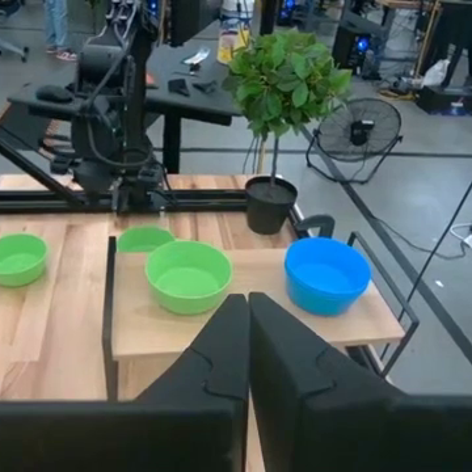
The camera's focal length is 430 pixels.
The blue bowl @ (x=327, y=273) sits 0.626m from the camera.
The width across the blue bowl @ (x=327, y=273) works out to 0.117m.
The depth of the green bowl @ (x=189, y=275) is 0.620m.
